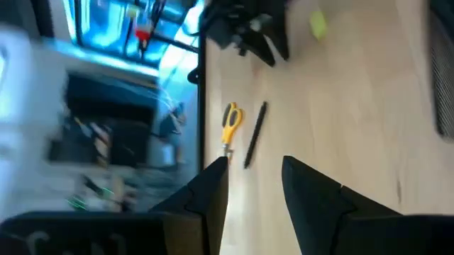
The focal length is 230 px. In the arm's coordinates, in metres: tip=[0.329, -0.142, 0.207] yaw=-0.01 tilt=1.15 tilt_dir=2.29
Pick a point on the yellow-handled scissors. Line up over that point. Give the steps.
Yellow-handled scissors: at (230, 124)
Going straight down, the gripper lands at: (428, 198)
Offset right in the picture ≈ -0.332 m
Offset up in the picture ≈ 0.204 m
Picture right, in the arm's axes = (cos(yaw), sin(yaw)) = (cos(-0.01), sin(-0.01)) = (1.000, -0.010)
Picture up, in the arm's axes = (-sin(yaw), cos(yaw)) = (0.010, 1.000)
Move = offset right * picture right + offset up * picture up = -0.332 * (1.000, -0.010) + 0.204 * (0.010, 1.000) = (-0.330, 0.207) m
New position = tip + move = (0.329, -0.142) + (-0.330, 0.207) = (-0.001, 0.065) m
Length of the move = sqrt((-0.330)^2 + 0.207^2) = 0.390 m
Lined up before moving (within 0.02 m)? 0.390 >= 0.02, so no
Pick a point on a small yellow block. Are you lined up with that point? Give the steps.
Small yellow block: at (318, 23)
Going straight down, the gripper lands at: (428, 198)
Offset right in the picture ≈ -0.063 m
Offset up in the picture ≈ 0.283 m
Picture right, in the arm's axes = (cos(yaw), sin(yaw)) = (cos(-0.01), sin(-0.01)) = (1.000, -0.010)
Picture up, in the arm's axes = (-sin(yaw), cos(yaw)) = (0.010, 1.000)
Move = offset right * picture right + offset up * picture up = -0.063 * (1.000, -0.010) + 0.283 * (0.010, 1.000) = (-0.060, 0.284) m
New position = tip + move = (0.329, -0.142) + (-0.060, 0.284) = (0.269, 0.142) m
Length of the move = sqrt((-0.060)^2 + 0.284^2) = 0.290 m
Lined up (within 0.02 m)? 0.290 >= 0.02, so no
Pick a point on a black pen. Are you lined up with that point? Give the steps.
Black pen: at (255, 134)
Going straight down, the gripper lands at: (428, 198)
Offset right in the picture ≈ -0.245 m
Offset up in the picture ≈ 0.148 m
Picture right, in the arm's axes = (cos(yaw), sin(yaw)) = (cos(-0.01), sin(-0.01)) = (1.000, -0.010)
Picture up, in the arm's axes = (-sin(yaw), cos(yaw)) = (0.010, 1.000)
Move = offset right * picture right + offset up * picture up = -0.245 * (1.000, -0.010) + 0.148 * (0.010, 1.000) = (-0.244, 0.150) m
New position = tip + move = (0.329, -0.142) + (-0.244, 0.150) = (0.085, 0.008) m
Length of the move = sqrt((-0.244)^2 + 0.150^2) = 0.286 m
Lined up (within 0.02 m)? 0.286 >= 0.02, so no
